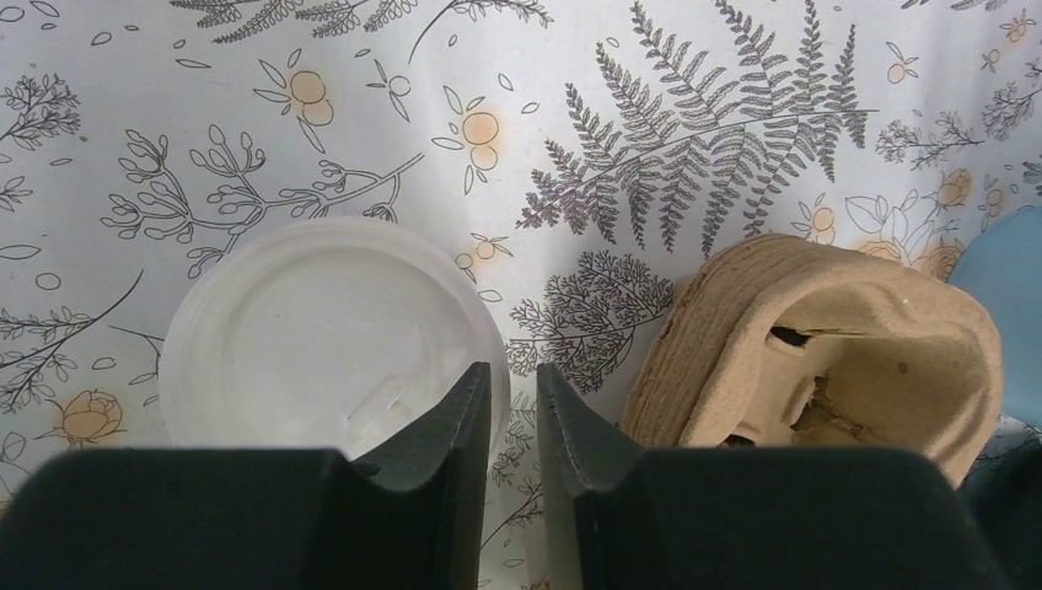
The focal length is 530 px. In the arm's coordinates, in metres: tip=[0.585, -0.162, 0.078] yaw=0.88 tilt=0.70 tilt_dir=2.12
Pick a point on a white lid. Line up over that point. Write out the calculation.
White lid: pixel (334, 326)
Where the gripper would land: (487, 330)
Error right in the image ≈ -0.051 m
Error up in the image ≈ 0.004 m
Image right, in the arm's axes = (cos(yaw), sin(yaw)) = (cos(0.88), sin(0.88)) = (0.637, 0.771)
Image up, in the arm's axes = (-sin(yaw), cos(yaw)) = (-0.771, 0.637)
Move = error right × image right + error up × image up = -0.051 × (0.637, 0.771) + 0.004 × (-0.771, 0.637) = (-0.036, -0.037) m
Goal = tip + move = (0.585, -0.162) + (-0.036, -0.037) = (0.549, -0.199) m
Distance to move = √((-0.036)² + (-0.037)²) = 0.052 m
Lined up to begin with (within 0.02 m)? 0.052 ≥ 0.02, so no
